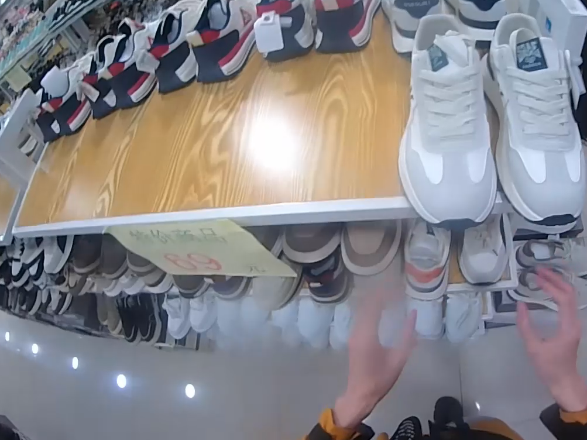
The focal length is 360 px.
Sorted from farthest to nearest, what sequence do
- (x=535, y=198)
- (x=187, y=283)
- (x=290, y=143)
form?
(x=187, y=283) > (x=290, y=143) > (x=535, y=198)

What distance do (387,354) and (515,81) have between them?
0.340m

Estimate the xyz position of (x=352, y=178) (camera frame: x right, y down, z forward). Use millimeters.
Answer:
(70, -49, 425)

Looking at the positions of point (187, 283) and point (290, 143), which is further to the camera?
point (187, 283)

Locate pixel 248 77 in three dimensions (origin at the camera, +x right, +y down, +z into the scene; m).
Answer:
(-0.087, -0.241, 0.585)

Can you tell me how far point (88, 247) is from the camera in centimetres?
84.8

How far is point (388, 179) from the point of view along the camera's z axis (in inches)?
16.13

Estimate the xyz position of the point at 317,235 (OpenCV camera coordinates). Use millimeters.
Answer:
(38, 25, 583)

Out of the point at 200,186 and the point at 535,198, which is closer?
the point at 535,198

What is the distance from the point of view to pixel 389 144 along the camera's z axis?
1.404ft

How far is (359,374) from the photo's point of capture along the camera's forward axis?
405 millimetres

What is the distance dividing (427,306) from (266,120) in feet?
2.312

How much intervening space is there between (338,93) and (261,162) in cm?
14.8

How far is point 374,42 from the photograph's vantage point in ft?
1.721

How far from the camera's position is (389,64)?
493mm

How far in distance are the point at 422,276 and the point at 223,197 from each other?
1.265 feet

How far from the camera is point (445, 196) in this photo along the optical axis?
32.4cm

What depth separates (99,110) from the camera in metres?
0.702

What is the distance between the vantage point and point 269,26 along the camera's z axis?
1.638ft

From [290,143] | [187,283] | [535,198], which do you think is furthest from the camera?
[187,283]

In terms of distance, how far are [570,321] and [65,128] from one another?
1056mm

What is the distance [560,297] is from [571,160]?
0.151 m
